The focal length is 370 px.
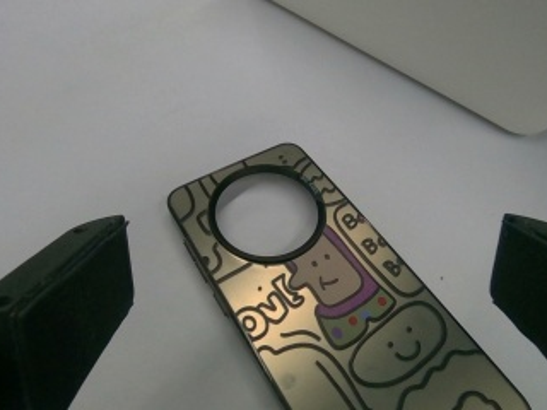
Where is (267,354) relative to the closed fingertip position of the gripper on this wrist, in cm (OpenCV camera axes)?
(-1.1, 5.0, 2.8)

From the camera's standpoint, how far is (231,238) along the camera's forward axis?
0.181 metres

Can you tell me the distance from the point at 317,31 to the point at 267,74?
0.068 m

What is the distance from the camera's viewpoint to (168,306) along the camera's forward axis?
160 mm

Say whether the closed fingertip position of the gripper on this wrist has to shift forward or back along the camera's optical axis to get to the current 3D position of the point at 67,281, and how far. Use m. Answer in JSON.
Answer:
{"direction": "back", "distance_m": 0.050}

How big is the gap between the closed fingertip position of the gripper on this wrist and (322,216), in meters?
0.067

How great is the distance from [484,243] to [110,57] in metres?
0.261

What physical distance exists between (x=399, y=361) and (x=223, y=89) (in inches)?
7.40

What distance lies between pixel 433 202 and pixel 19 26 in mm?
309

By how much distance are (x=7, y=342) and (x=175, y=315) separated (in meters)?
0.109

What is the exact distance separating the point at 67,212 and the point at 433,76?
0.233 meters

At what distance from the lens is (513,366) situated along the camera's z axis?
0.510ft

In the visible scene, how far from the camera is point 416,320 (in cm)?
15.2

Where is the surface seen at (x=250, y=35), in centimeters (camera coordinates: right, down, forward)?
(-1.7, -12.9, 28.0)

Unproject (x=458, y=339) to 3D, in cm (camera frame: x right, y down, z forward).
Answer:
(7.4, 5.4, 14.8)

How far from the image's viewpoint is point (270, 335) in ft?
0.478

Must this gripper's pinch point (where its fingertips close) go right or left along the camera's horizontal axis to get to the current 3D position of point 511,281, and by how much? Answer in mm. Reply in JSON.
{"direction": "right", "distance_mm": 45}

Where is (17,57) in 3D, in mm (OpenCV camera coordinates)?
(-174, -100, 249)

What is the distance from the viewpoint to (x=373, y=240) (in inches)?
6.79

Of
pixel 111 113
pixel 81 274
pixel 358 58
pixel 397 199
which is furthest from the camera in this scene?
pixel 358 58

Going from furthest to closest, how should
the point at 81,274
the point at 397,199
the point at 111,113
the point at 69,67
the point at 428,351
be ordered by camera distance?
the point at 69,67 → the point at 111,113 → the point at 397,199 → the point at 428,351 → the point at 81,274

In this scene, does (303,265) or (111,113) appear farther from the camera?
(111,113)

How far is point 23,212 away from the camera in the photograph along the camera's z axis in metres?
0.182

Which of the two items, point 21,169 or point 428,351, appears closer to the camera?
point 428,351

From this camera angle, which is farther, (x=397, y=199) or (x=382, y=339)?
(x=397, y=199)

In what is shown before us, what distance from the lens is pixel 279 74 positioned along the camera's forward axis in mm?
255

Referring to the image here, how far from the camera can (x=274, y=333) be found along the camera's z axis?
0.479 feet
